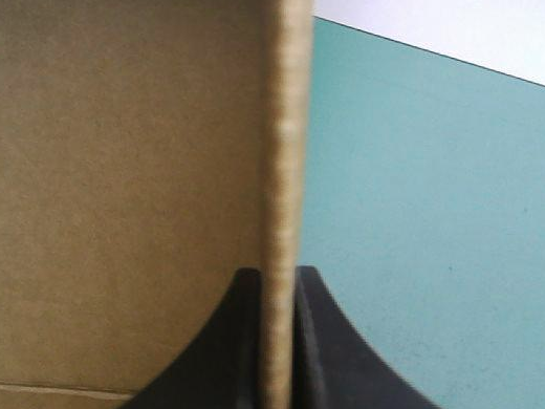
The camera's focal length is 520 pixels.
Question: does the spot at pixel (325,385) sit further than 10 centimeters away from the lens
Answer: no

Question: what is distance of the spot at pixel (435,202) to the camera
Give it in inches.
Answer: approximately 17.9 inches

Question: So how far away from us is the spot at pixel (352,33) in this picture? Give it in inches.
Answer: approximately 20.9 inches

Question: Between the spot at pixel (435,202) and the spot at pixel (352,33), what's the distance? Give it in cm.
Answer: approximately 20.2 centimeters

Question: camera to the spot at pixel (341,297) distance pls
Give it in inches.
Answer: approximately 16.7 inches

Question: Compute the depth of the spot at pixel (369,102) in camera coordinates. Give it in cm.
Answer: approximately 49.8 centimeters

